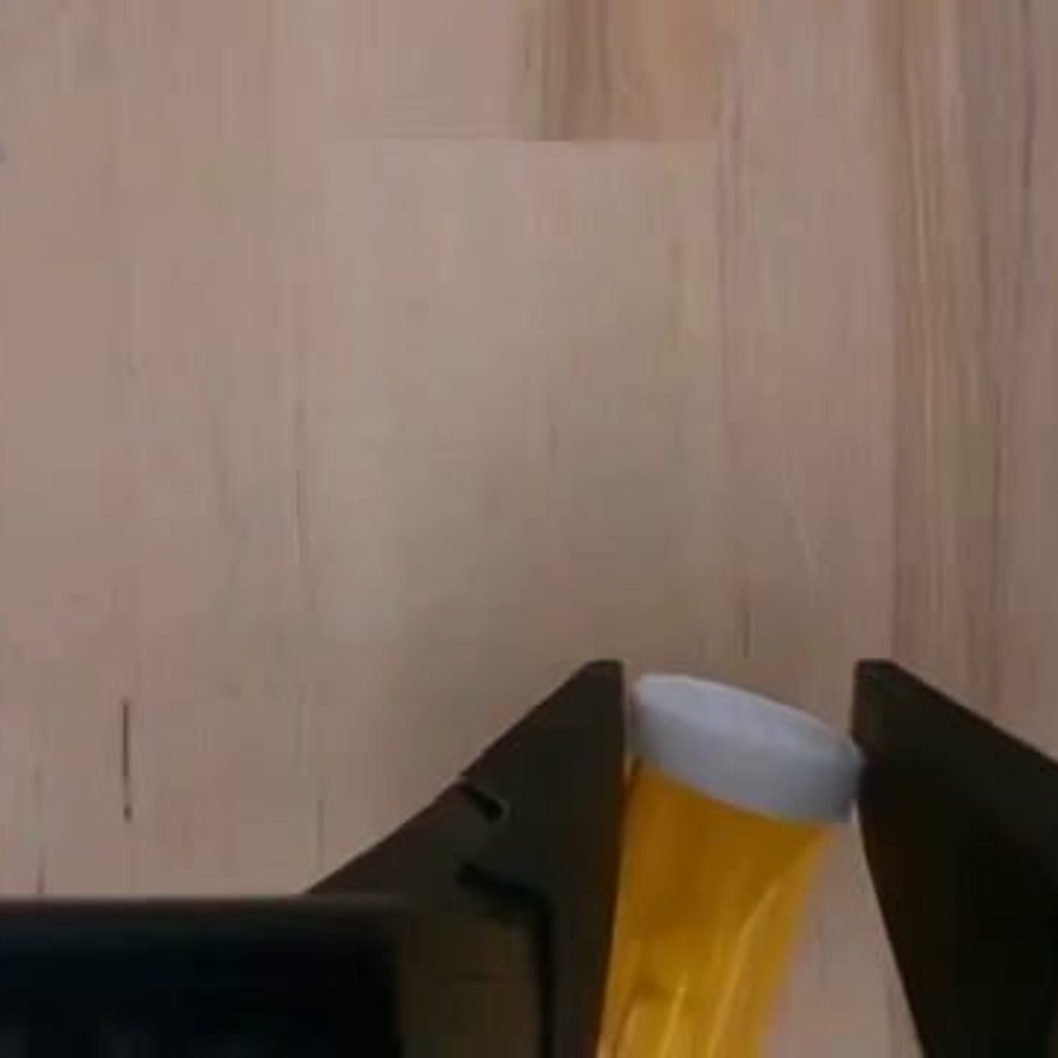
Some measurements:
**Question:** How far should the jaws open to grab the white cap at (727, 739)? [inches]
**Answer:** 0.4in.

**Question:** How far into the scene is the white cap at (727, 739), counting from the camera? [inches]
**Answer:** 3.8in.

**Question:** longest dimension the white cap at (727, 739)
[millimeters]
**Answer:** 24mm.

